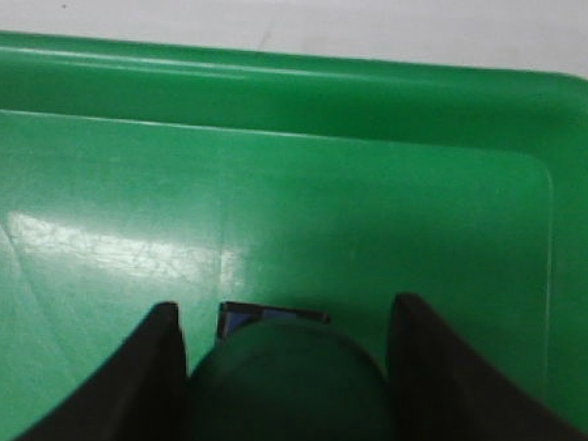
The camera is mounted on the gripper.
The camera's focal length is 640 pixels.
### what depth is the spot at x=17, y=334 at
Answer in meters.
0.216 meters

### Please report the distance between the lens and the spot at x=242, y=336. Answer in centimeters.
10.7 centimeters

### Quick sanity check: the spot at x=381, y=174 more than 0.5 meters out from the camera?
Nope

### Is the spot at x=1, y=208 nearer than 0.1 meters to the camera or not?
Nope

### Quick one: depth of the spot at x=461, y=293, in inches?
8.6 inches

